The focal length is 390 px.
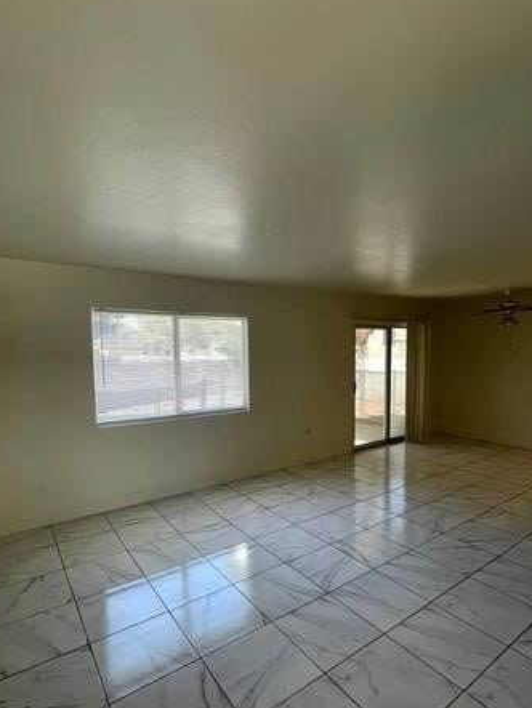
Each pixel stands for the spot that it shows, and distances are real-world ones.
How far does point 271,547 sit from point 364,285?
10.9ft

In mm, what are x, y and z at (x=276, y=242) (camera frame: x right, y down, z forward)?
(76, -795, 2946)

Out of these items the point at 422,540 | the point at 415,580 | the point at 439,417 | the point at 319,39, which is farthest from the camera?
the point at 439,417

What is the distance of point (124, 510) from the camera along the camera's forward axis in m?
3.79

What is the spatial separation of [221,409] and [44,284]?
7.17 ft

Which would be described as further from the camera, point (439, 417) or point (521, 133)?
point (439, 417)

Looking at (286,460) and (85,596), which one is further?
(286,460)

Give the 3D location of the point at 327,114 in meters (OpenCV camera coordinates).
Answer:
(0.21, -0.81, 1.41)

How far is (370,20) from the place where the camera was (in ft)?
3.36

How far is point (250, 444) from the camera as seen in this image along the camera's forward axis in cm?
477

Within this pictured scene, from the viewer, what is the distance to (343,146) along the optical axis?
1.62 metres

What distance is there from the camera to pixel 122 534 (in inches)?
129

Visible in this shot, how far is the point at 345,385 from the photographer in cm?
571

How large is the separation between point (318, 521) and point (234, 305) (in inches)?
98.8

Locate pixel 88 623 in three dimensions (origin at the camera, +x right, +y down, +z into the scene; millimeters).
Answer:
(-1019, 1560, 2156)

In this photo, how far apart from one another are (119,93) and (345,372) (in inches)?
190

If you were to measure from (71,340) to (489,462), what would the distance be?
5349mm

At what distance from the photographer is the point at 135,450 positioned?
12.9 ft

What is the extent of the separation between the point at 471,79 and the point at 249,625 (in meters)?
2.61

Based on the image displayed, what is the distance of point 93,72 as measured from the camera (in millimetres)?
1191

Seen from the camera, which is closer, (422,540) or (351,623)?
(351,623)

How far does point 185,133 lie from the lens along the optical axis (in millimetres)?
1506

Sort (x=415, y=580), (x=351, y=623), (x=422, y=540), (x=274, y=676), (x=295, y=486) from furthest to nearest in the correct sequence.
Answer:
(x=295, y=486) → (x=422, y=540) → (x=415, y=580) → (x=351, y=623) → (x=274, y=676)
